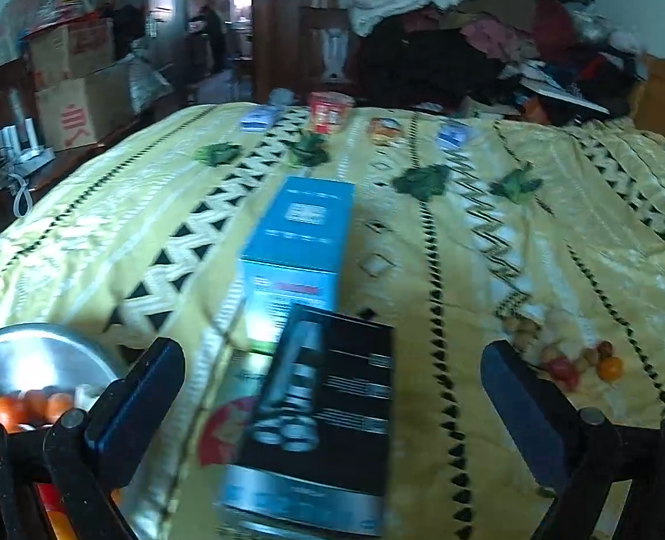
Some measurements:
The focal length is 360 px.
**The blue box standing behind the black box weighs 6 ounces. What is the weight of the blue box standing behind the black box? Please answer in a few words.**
6 ounces

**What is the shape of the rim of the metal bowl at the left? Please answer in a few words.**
Round

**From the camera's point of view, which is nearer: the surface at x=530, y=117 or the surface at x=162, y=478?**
The surface at x=162, y=478

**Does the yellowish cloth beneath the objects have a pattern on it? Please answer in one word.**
Yes

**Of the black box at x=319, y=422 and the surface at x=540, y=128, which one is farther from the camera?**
The surface at x=540, y=128

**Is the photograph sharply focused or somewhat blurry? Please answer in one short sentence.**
The photograph is somewhat blurry.

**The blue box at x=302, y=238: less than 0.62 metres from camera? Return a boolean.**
True

